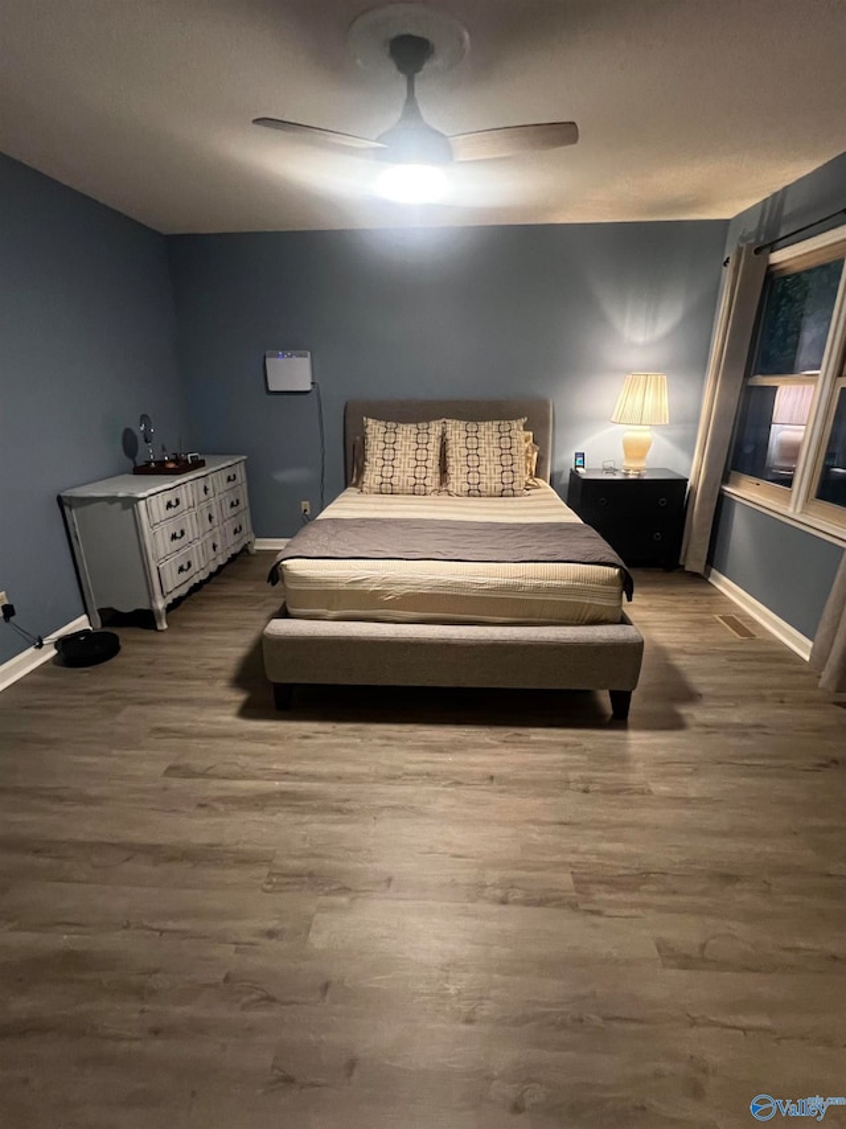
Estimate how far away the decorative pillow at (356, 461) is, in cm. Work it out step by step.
Endpoints: (359, 437), (356, 487)
Physical span ≈ 38.0 cm
Span in pixels = √((359 - 356)² + (487 - 437)²) = 50 px
Focal length ≈ 530 px
Depth = focal length × physical span / span in pixels = 530 × 38.0 / 50 = 402.8 cm
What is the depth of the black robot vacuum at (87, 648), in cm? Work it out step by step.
Endpoints: (55, 653), (120, 642)
Physical span ≈ 33.4 cm
Span in pixels = √((120 - 55)² + (653 - 642)²) = 66 px
Depth = focal length × physical span / span in pixels = 530 × 33.4 / 66 = 268.2 cm
